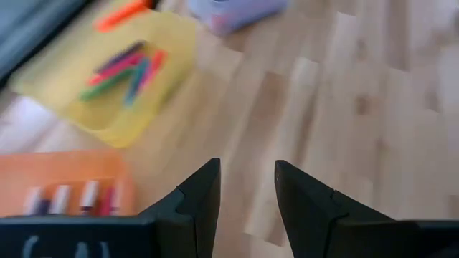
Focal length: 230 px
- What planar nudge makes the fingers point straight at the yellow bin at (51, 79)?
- Left by 9.0 inches, up by 0.8 inches.
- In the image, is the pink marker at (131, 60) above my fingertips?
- Yes.
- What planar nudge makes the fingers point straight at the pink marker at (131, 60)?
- Left by 6.1 inches, up by 1.5 inches.
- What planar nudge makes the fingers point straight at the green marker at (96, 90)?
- Left by 7.6 inches, up by 0.0 inches.
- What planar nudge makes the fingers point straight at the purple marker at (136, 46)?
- Left by 6.1 inches, up by 2.2 inches.
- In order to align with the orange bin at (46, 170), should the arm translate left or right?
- Left.
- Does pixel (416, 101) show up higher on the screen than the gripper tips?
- Yes.
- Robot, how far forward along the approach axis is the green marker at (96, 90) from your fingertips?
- 8.4 inches.
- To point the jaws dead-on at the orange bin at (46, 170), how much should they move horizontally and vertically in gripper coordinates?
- Left by 7.7 inches, down by 2.4 inches.
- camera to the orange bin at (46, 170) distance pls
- 9.1 inches.
